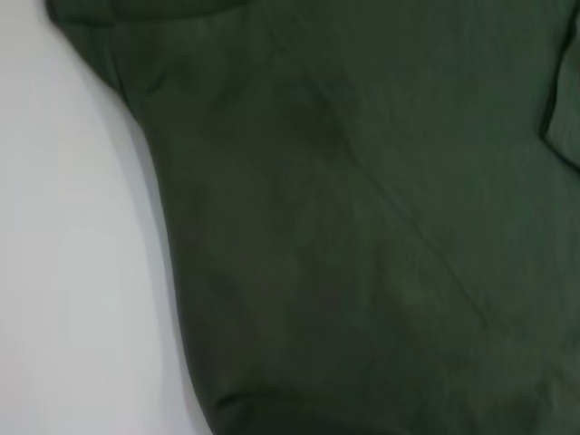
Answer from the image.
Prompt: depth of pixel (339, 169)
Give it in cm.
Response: 25.6

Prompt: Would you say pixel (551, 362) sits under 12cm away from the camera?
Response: No.

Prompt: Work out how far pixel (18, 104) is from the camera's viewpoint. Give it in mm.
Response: 196

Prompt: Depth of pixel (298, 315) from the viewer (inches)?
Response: 8.7

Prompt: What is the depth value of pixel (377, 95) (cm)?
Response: 28.5

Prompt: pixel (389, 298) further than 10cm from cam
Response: Yes.

